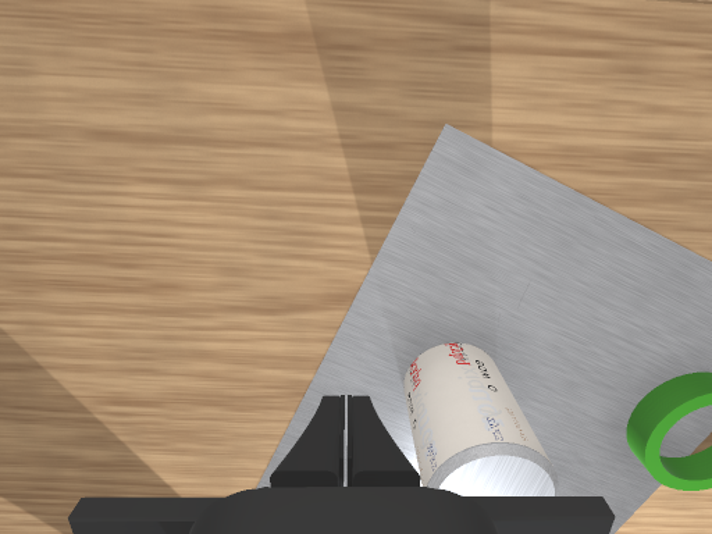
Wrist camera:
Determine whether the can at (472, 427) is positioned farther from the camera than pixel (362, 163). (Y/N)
N
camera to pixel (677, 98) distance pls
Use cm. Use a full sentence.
The distance from the camera to pixel (677, 98) is 26.3 cm.
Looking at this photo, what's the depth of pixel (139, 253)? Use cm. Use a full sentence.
The distance between the lens and pixel (139, 253) is 29.4 cm.
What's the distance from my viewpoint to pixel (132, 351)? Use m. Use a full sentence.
The range from the camera to pixel (132, 351) is 0.322 m.
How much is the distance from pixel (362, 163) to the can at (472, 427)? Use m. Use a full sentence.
The distance separating pixel (362, 163) and the can at (472, 427) is roughly 0.172 m.
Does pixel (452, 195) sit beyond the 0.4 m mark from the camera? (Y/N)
N
